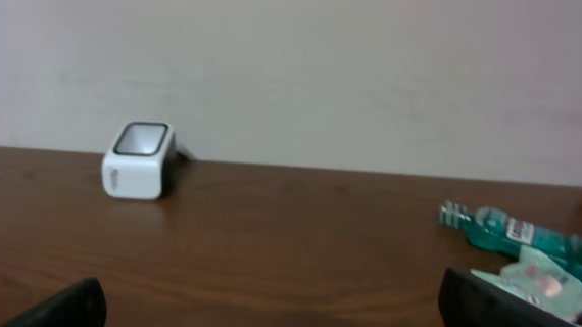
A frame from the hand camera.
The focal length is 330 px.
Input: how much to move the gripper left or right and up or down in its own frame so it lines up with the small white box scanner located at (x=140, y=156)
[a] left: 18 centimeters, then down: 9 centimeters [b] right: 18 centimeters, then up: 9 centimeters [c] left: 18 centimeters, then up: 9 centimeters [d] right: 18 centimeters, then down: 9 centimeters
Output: a
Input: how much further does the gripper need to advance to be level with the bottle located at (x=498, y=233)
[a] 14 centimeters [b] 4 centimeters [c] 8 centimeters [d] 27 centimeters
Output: d
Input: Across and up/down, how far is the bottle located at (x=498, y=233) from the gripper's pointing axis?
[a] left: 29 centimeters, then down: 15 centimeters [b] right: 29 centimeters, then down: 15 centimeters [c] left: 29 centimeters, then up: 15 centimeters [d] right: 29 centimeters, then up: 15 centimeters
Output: b
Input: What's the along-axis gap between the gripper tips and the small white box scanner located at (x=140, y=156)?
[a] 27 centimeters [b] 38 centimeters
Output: b
